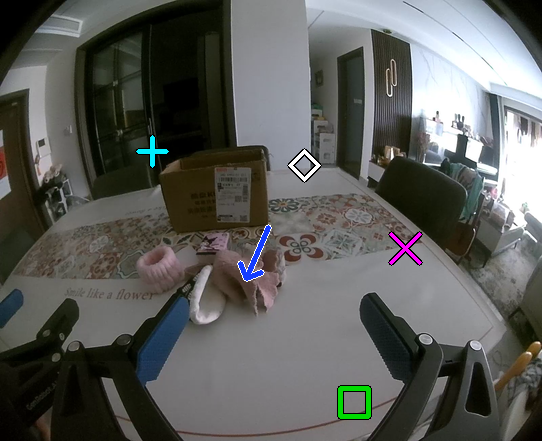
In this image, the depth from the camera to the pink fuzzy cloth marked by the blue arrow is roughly 10.8in.
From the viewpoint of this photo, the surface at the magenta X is 15.2in away.
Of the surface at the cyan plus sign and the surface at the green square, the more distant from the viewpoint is the surface at the cyan plus sign.
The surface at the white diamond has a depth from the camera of 66.5in.
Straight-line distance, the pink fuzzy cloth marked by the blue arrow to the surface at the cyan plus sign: 70.3in.
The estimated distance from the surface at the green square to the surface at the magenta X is 13.1in.
